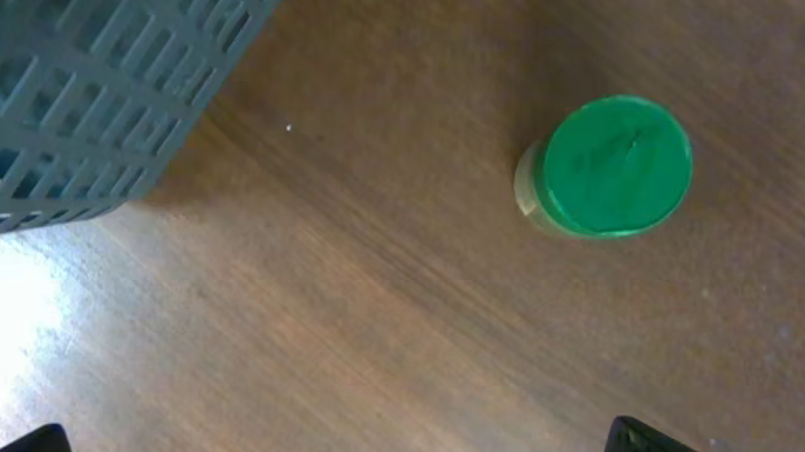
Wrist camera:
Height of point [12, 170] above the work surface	6.4 inches
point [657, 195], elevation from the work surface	3.4 inches
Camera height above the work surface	14.0 inches
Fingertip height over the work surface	10.3 inches
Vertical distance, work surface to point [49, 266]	0.0 inches
